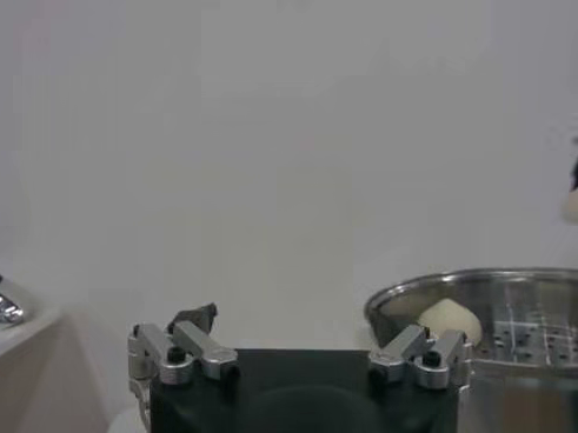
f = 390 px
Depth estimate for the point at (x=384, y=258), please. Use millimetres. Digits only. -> 717
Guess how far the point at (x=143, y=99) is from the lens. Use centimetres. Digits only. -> 64.0
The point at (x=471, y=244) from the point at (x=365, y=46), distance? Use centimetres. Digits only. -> 40.4
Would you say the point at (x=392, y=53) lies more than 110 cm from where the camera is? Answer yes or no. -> no
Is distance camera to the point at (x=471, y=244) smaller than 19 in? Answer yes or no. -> no
